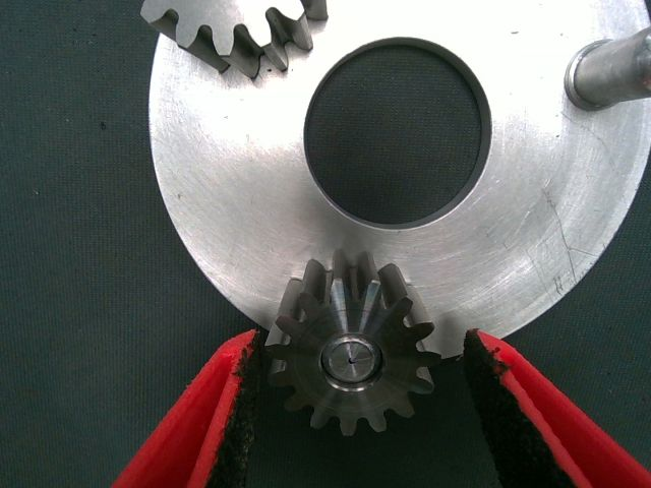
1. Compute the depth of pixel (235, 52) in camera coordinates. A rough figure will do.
8 centimetres
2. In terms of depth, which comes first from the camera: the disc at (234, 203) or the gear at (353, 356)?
the gear
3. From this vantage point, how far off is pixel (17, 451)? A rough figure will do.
14 centimetres
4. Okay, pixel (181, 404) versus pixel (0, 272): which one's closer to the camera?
pixel (181, 404)
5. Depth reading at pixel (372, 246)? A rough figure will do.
12 centimetres
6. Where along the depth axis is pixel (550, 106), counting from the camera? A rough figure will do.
10 centimetres
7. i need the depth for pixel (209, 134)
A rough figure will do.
11 centimetres
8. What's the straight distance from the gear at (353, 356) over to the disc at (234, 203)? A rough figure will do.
6 centimetres
